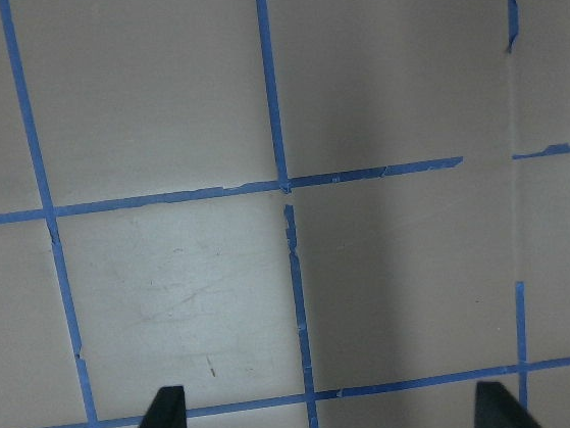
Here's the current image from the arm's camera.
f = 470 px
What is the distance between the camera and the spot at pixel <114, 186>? 19.0 inches
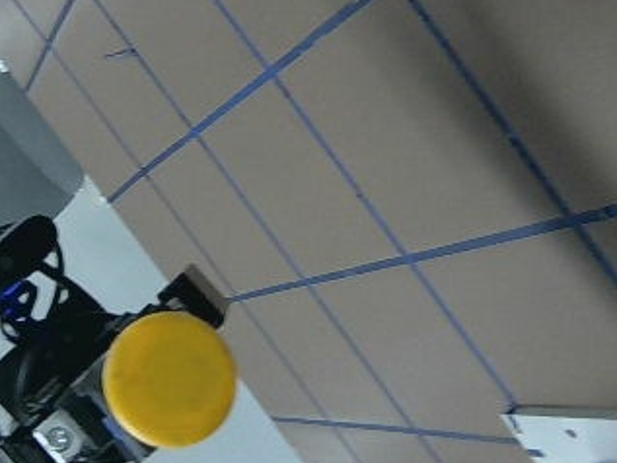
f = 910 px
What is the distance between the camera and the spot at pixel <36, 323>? 17.2 inches
